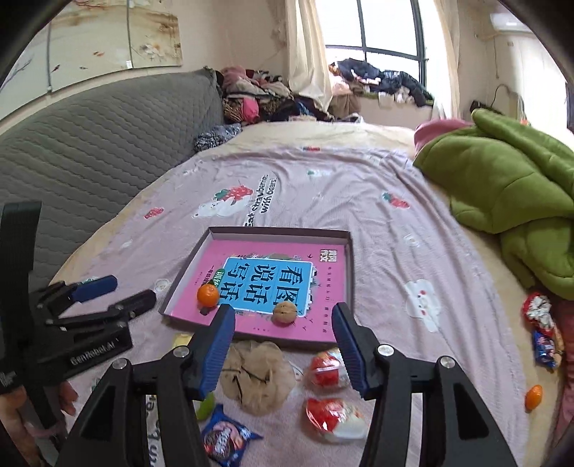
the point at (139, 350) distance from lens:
282 mm.
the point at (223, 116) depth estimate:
1474 mm.
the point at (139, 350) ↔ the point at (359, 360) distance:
364 mm.
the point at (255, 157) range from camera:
823 mm.
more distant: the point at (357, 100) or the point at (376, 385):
The point at (357, 100).
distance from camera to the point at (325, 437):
165 mm.
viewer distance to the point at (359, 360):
75 mm.
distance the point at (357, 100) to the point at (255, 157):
2068 mm.
